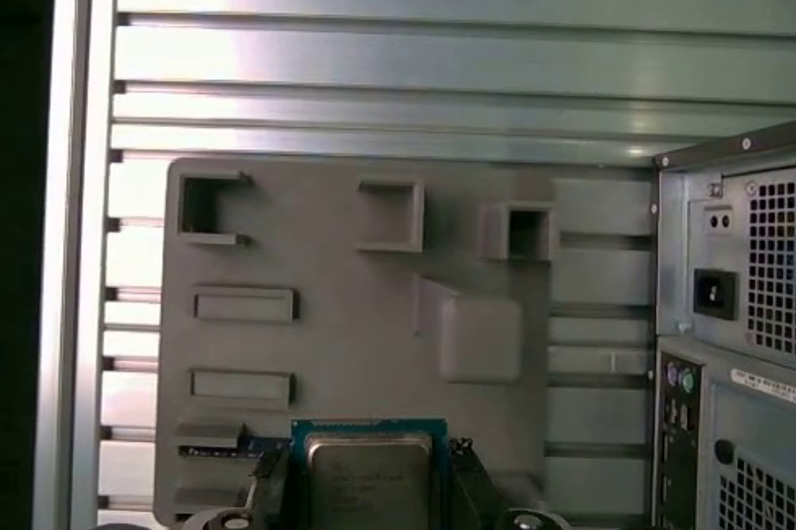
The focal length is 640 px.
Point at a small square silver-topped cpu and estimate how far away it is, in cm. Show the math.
Pixel: (369, 482)
Edges: (307, 502), (432, 502)
Size in the image = 432 - 307 = 125 px
Actual size ~ 2.9 cm
Distance from the camera = focal length * actual size / size in the image = 640 * 2.9 / 125 = 14.8 cm
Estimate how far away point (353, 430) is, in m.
0.153
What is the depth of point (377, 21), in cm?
37.1
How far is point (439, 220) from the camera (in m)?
0.362
